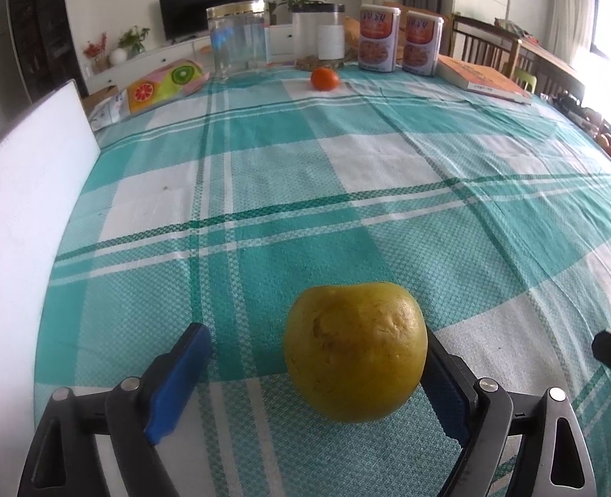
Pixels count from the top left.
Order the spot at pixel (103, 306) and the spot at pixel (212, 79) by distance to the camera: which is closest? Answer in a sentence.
Looking at the spot at pixel (103, 306) and the spot at pixel (212, 79), the camera sits closer to the spot at pixel (103, 306).
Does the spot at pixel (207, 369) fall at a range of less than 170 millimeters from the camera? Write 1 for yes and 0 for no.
1
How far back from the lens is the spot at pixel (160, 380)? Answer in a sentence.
The z-distance from the camera to the spot at pixel (160, 380) is 69 millimeters.
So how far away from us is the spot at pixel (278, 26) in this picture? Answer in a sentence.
The distance between the lens and the spot at pixel (278, 26) is 1884 millimeters.
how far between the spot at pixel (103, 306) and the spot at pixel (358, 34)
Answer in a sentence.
A straight line from the spot at pixel (103, 306) to the spot at pixel (358, 34) would be 504 millimeters long.
